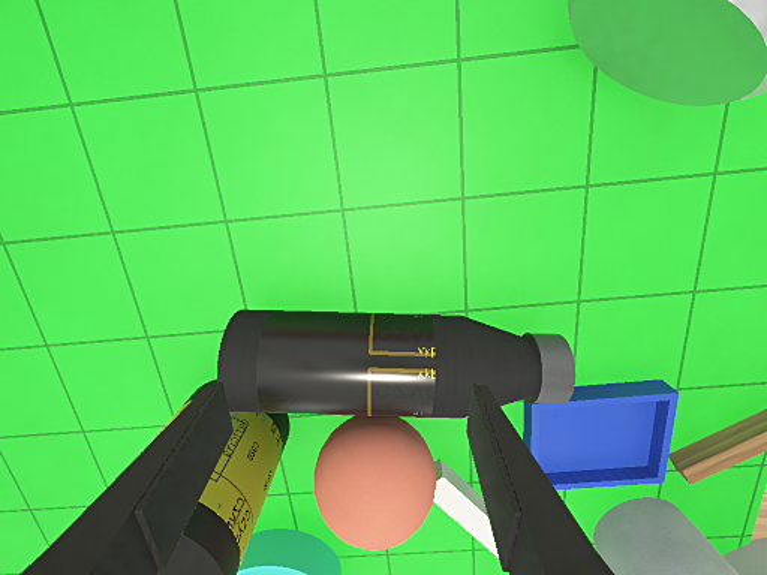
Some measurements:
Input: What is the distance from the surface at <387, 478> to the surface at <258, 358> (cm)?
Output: roughly 7.0 centimeters
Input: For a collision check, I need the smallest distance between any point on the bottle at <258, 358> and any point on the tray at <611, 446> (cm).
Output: roughly 1.2 centimeters
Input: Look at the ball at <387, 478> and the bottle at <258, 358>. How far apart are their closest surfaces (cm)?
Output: roughly 0.6 centimeters
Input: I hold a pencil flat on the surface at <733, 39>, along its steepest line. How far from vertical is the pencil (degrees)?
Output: roughly 0 deg
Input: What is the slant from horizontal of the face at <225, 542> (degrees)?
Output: roughly 90 deg
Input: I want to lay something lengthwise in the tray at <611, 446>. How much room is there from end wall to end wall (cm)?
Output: roughly 6.1 centimeters
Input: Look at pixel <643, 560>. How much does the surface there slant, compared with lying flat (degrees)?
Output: roughly 88 deg
